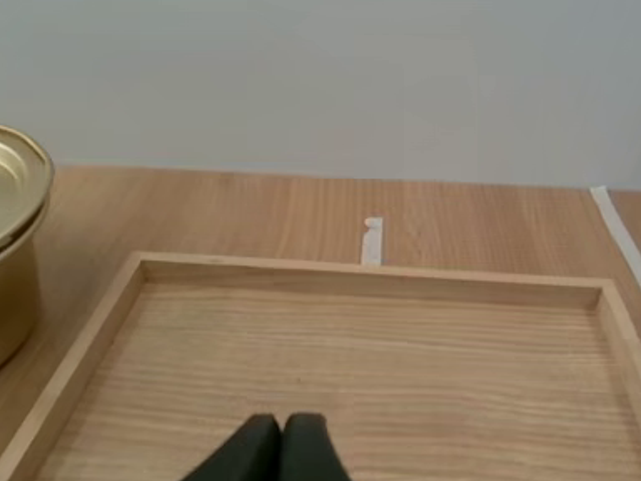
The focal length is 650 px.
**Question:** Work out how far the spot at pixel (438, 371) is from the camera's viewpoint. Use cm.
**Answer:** 30.0 cm or so.

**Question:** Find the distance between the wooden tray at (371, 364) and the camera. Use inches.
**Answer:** 12.0 in, roughly.

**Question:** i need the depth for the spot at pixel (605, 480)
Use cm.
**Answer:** I'd estimate 24.6 cm.

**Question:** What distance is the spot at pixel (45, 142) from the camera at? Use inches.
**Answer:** About 19.6 in from the camera.

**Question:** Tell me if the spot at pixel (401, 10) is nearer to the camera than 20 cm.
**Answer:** Nope

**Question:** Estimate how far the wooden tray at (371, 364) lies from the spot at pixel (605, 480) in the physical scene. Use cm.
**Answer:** They're about 11.2 cm apart.

